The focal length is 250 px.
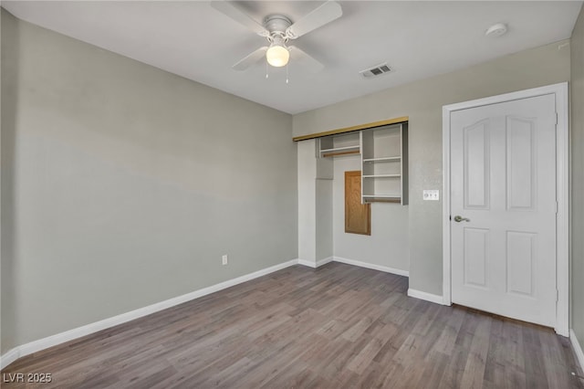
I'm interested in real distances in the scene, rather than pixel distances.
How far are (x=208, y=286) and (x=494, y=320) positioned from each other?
3.15m

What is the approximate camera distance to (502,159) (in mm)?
2576

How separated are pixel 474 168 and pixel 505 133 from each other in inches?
16.6

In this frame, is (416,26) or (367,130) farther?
(367,130)

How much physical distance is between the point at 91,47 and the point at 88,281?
7.05 ft

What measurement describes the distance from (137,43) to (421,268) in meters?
3.81

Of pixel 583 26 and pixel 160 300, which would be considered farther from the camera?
pixel 160 300

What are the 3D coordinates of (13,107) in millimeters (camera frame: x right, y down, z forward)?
(-2149, -672, 1963)

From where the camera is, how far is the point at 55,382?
176cm

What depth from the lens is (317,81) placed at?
123 inches

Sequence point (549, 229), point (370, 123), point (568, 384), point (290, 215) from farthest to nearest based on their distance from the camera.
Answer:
point (290, 215)
point (370, 123)
point (549, 229)
point (568, 384)

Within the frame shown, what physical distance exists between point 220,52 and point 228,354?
2702 millimetres

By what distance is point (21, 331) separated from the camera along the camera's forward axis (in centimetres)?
201

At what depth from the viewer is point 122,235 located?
2.53 m

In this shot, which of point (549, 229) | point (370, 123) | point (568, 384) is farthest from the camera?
point (370, 123)

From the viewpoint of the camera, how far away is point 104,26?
2.10 metres

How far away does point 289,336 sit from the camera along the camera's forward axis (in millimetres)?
2307

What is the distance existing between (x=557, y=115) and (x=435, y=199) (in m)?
1.25

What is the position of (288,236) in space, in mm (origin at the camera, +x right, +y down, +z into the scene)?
(-55, 712, 4367)

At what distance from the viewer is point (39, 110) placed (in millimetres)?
2084

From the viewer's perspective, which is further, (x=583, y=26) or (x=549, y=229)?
(x=549, y=229)

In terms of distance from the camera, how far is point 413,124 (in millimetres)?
3111

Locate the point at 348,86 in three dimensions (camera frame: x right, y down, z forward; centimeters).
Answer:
(72, -138, 326)
